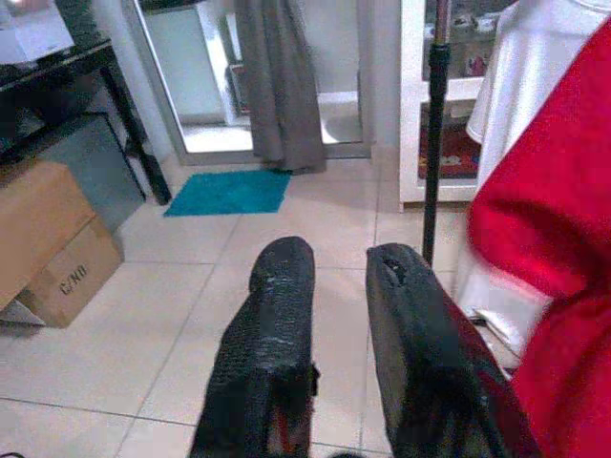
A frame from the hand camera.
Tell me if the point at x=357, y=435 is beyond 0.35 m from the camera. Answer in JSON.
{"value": true}
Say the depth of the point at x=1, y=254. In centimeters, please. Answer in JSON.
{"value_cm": 99.7}
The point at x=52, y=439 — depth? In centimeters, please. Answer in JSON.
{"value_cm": 92.3}
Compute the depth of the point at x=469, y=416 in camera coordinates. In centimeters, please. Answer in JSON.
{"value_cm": 5.5}
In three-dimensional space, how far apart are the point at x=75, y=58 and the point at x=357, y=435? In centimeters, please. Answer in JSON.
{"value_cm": 130.7}
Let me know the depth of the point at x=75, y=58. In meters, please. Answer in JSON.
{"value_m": 1.177}
